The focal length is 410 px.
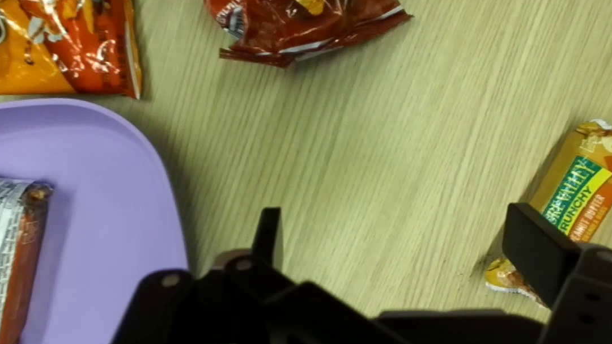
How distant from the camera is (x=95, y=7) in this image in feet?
0.79

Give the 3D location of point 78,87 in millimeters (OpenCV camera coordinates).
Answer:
(-135, -50, 250)

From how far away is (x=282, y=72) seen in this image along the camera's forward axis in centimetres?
27.1

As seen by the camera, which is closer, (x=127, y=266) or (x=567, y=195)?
(x=567, y=195)

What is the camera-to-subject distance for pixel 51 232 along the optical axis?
275mm

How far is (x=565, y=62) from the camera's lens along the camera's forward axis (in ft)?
0.90

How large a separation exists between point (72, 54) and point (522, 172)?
0.29m

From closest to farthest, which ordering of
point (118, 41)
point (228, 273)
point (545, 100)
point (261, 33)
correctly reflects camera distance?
point (228, 273)
point (261, 33)
point (118, 41)
point (545, 100)

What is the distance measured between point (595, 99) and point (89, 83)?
328 mm

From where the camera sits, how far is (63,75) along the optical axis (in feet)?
0.80

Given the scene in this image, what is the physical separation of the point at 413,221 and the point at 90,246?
0.22 meters

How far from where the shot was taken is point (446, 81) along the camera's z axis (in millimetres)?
274

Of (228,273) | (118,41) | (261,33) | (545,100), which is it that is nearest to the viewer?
(228,273)

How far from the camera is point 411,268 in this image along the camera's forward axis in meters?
0.29

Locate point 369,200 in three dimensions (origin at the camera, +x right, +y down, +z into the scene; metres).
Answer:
(0.044, 0.020, 0.281)

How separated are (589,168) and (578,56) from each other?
0.08 m

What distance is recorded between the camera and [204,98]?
0.27 metres

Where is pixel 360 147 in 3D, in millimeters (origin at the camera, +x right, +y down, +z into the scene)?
(37, -16, 277)

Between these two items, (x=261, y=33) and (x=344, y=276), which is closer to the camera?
(x=261, y=33)

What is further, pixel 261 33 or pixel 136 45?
pixel 136 45

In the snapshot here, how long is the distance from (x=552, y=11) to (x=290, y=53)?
185 millimetres

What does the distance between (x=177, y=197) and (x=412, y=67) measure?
0.585ft

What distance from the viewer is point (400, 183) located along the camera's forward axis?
28.0 centimetres
